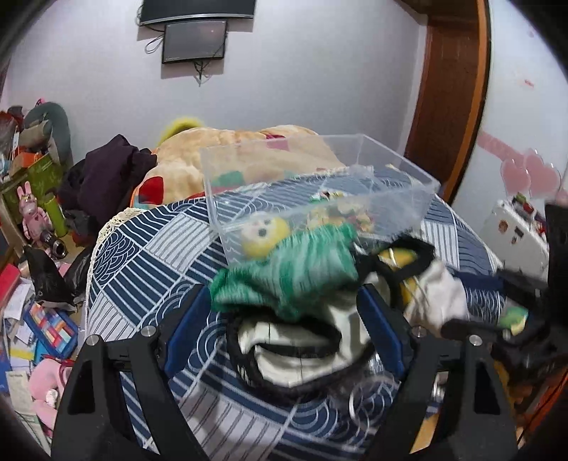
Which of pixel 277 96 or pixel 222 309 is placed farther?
pixel 277 96

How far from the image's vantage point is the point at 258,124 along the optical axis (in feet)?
4.79

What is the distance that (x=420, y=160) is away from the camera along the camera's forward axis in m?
1.89

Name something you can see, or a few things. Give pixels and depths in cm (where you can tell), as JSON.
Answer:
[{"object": "blue patterned cloth", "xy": [149, 262], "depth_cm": 20.7}, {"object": "clear plastic bin", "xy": [397, 167]}, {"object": "beige blanket", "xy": [220, 156], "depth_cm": 26.4}]

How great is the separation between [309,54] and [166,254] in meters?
1.68

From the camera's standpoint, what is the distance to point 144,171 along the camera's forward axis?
54.4cm

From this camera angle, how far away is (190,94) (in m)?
1.13

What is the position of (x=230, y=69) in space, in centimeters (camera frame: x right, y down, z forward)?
(-35.1, -105.6, 112.4)

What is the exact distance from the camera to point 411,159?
2004 mm

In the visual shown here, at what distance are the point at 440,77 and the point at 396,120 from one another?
0.73 meters

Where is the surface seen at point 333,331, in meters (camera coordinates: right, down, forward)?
(0.029, 0.060, 0.117)

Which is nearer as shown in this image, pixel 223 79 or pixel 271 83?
pixel 223 79

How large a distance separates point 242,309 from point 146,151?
2.657 feet

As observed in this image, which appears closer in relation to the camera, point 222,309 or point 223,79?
point 222,309

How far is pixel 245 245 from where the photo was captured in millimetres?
166

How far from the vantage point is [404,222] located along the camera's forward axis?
0.792 feet

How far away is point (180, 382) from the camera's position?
0.12m

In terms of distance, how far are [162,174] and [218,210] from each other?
15.64 inches
